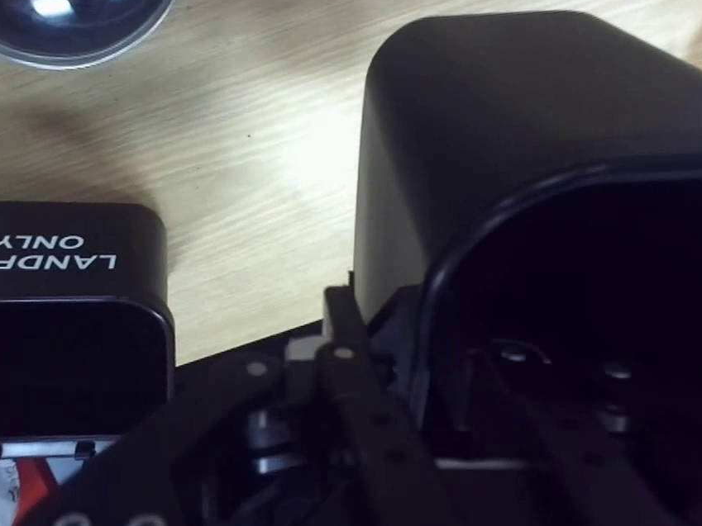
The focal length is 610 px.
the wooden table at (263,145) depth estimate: 49.5 centimetres.
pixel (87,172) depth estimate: 47.5 centimetres.
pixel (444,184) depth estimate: 14.7 centimetres.
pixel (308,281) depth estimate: 57.9 centimetres.
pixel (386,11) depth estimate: 46.1 centimetres.
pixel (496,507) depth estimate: 9.0 centimetres.
